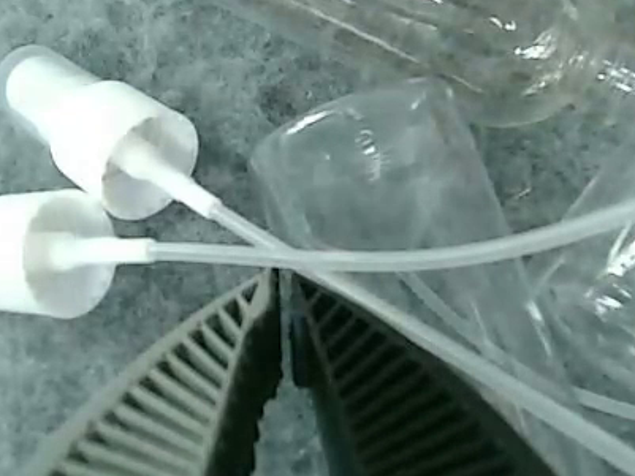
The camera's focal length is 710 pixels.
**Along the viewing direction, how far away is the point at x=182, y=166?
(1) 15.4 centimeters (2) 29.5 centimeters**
1

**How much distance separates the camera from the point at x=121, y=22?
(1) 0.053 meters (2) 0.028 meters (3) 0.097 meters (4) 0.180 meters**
4

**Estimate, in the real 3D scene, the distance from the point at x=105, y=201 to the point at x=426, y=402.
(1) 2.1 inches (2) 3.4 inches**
2

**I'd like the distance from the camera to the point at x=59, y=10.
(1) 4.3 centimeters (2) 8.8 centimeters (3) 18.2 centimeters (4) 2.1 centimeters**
3

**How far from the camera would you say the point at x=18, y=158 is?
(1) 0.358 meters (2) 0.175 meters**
2

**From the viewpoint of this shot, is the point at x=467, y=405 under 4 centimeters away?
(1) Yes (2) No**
2

